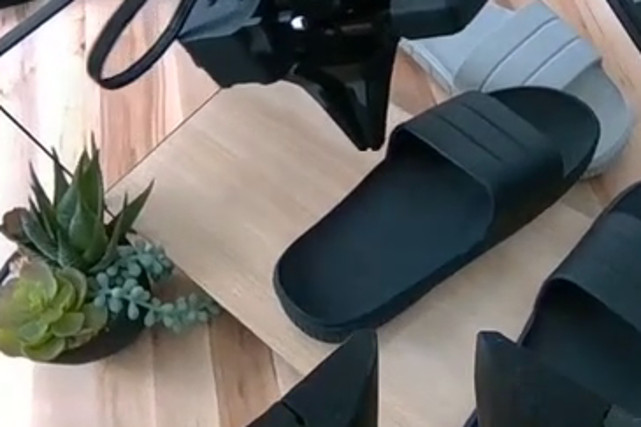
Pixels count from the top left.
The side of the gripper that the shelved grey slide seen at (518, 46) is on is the right.
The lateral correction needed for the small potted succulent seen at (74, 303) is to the left.
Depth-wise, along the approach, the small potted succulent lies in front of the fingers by 23.3cm.
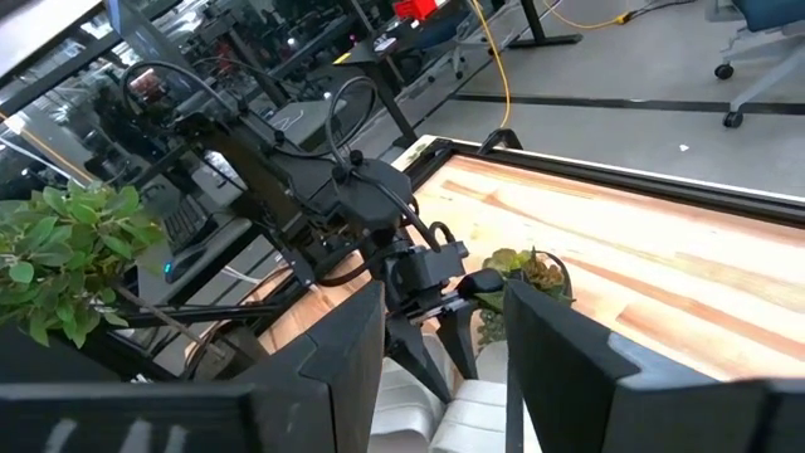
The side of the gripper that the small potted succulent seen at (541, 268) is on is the right.
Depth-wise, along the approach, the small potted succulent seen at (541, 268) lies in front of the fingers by 31.8cm.
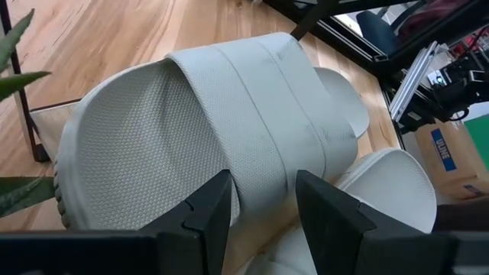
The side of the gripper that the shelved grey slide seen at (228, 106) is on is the left.
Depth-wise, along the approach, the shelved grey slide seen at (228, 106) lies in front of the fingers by 2.0cm.
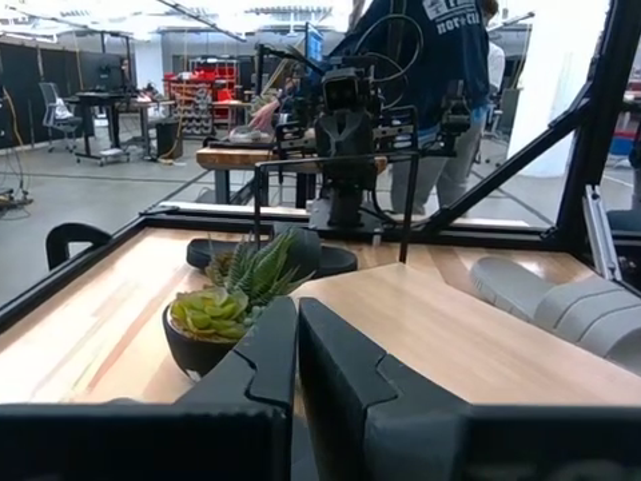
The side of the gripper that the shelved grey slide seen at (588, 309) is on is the right.
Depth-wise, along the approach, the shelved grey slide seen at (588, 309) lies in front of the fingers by 26.7cm.
